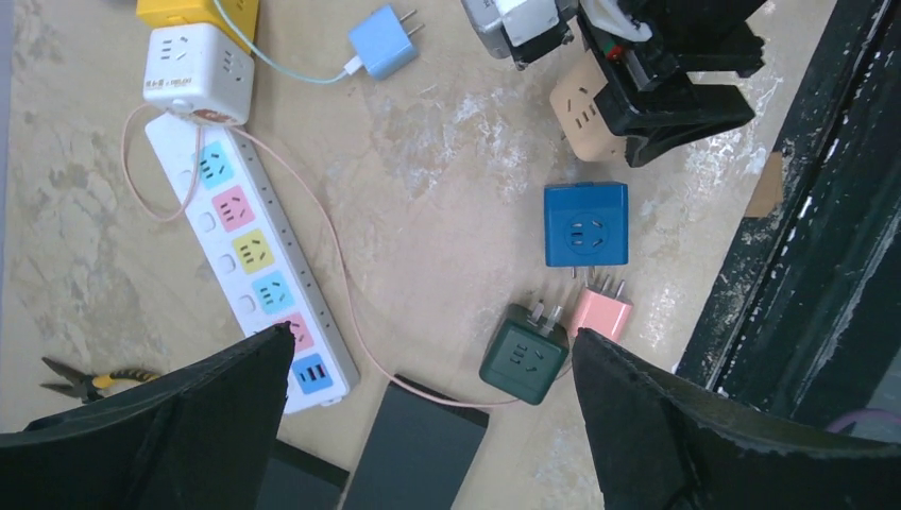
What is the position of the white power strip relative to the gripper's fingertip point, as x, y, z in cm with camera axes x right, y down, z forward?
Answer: -17.7, -1.7, 26.8
